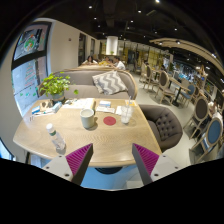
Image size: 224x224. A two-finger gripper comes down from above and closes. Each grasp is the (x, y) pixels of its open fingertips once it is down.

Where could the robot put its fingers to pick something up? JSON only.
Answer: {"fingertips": [[80, 118], [94, 117]]}

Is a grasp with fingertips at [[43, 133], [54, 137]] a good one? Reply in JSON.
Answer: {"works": false, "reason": "slips"}

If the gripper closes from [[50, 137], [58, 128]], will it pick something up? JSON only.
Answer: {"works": false, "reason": "slips"}

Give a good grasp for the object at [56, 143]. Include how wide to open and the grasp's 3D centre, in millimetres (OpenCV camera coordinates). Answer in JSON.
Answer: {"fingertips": [[48, 135], [55, 126]], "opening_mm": 64, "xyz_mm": [-280, 90, 328]}

